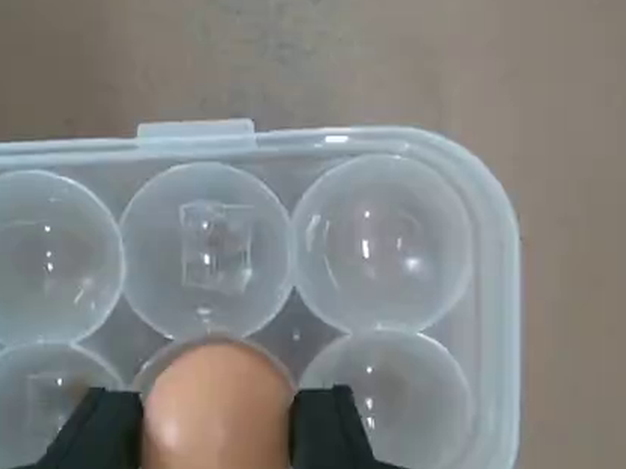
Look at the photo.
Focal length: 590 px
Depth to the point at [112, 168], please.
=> 6 inches
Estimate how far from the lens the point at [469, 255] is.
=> 6 inches
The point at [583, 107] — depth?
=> 8 inches
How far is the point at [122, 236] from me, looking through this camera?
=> 6 inches
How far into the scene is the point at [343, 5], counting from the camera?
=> 7 inches
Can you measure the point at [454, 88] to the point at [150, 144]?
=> 4 inches
